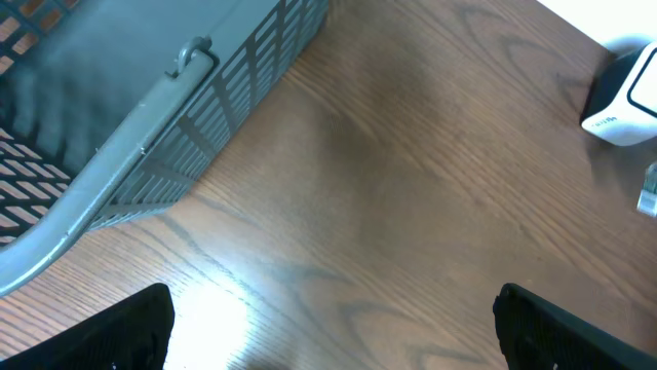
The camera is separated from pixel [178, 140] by 9 inches.
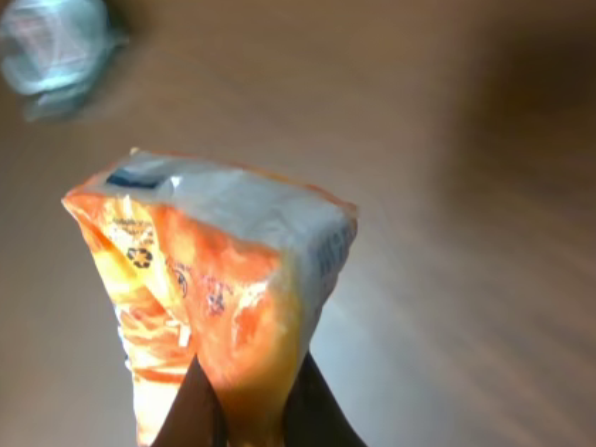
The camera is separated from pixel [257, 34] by 9 inches.
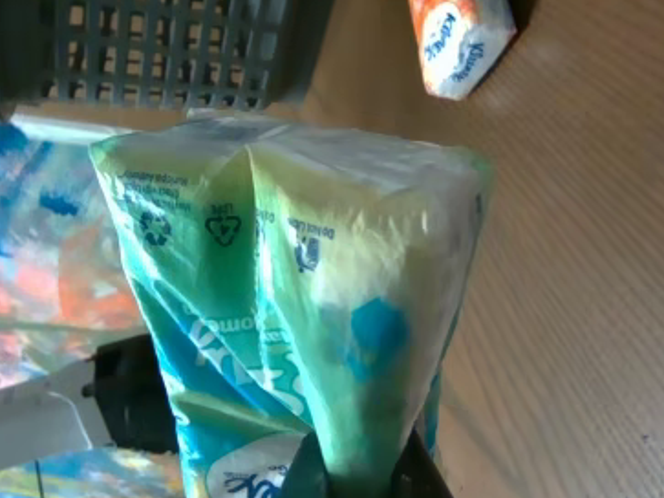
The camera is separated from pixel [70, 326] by 46 inches.
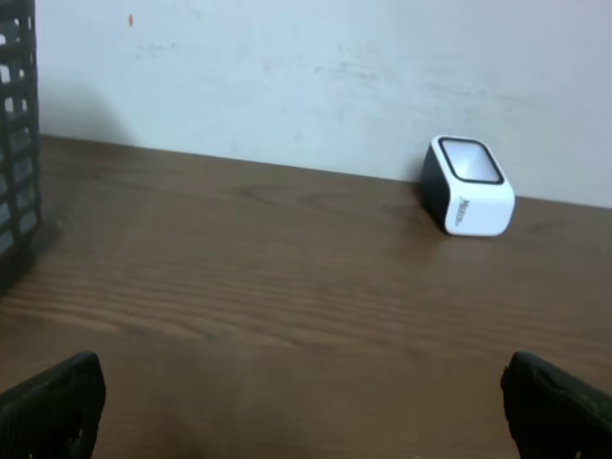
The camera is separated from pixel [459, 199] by 19 inches.
